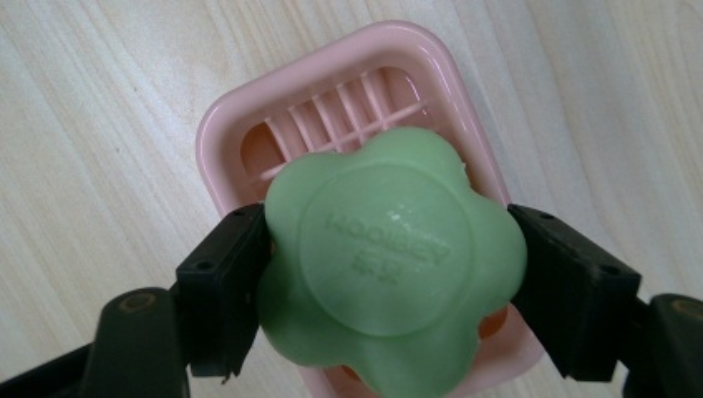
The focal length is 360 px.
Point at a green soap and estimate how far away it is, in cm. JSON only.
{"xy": [397, 266], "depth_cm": 6.4}
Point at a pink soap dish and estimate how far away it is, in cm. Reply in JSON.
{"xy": [377, 83], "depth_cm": 13.3}
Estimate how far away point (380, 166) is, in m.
0.07
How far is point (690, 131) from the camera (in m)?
0.14
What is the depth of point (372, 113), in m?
0.13
